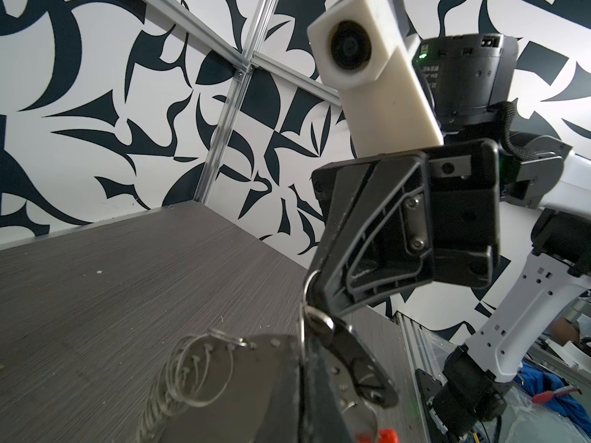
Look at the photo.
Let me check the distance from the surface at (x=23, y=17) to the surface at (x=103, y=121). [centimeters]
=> 16.5
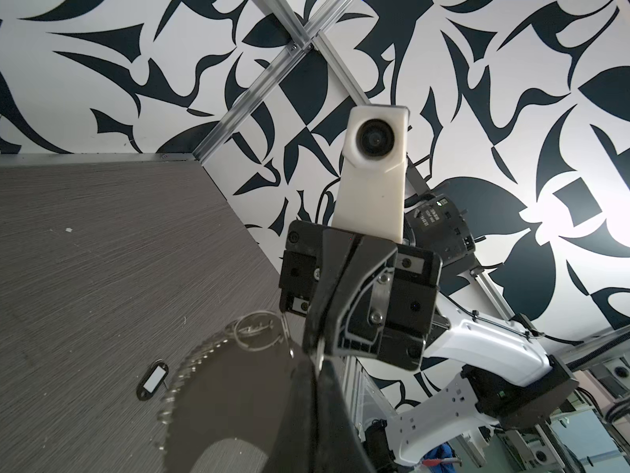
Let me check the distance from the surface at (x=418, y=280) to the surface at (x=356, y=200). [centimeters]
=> 6.0
